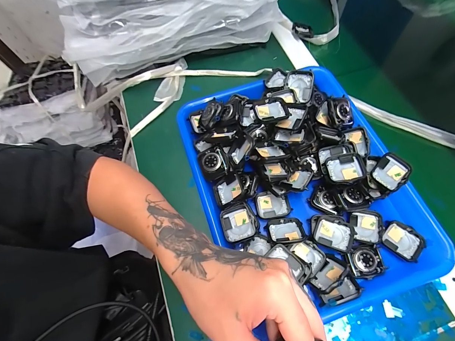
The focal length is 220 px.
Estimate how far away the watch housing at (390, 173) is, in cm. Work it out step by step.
Opposite edges: (400, 159), (379, 189)
Actual span ≈ 4.6 cm
Span in the image = √((400 − 379)² + (189 − 159)²) = 37 px
Depth = focal length × actual span / span in the image = 220 × 4.6 / 37 = 27.4 cm
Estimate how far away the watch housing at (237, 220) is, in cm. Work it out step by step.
Opposite edges: (232, 206), (245, 240)
Actual span ≈ 4.4 cm
Span in the image = √((245 − 232)² + (240 − 206)²) = 36 px
Depth = focal length × actual span / span in the image = 220 × 4.4 / 36 = 26.9 cm
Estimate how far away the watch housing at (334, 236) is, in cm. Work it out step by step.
Opposite edges: (311, 233), (353, 233)
Actual span ≈ 5.1 cm
Span in the image = 353 − 311 = 42 px
Depth = focal length × actual span / span in the image = 220 × 5.1 / 42 = 26.7 cm
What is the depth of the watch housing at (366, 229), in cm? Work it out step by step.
Opposite edges: (349, 224), (383, 224)
Actual span ≈ 4.2 cm
Span in the image = 383 − 349 = 34 px
Depth = focal length × actual span / span in the image = 220 × 4.2 / 34 = 27.2 cm
